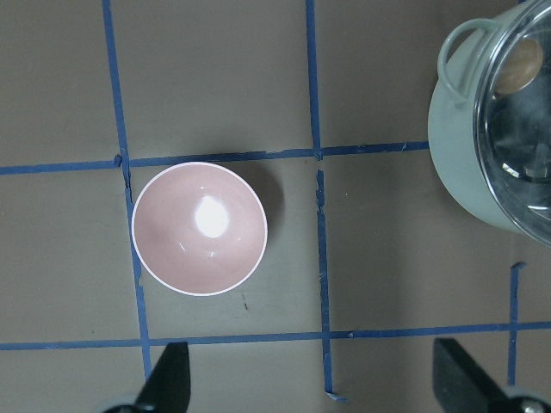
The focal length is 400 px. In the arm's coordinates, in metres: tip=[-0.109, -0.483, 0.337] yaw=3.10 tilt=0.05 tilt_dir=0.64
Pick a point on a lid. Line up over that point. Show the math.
Lid: pixel (513, 102)
Going straight down, the gripper lands at: (299, 215)
Error right in the image ≈ 0.229 m
Error up in the image ≈ 0.130 m
Image right, in the arm's axes = (cos(yaw), sin(yaw)) = (cos(3.10), sin(3.10)) = (-0.999, 0.042)
Image up, in the arm's axes = (-sin(yaw), cos(yaw)) = (-0.042, -0.999)
Move = error right * image right + error up * image up = 0.229 * (-0.999, 0.042) + 0.130 * (-0.042, -0.999) = (-0.234, -0.120) m
New position = tip + move = (-0.109, -0.483) + (-0.234, -0.120) = (-0.343, -0.603) m
Distance to move = sqrt((-0.234)^2 + (-0.120)^2) = 0.263 m
Already lined up (within 0.02 m)? 0.263 >= 0.02, so no
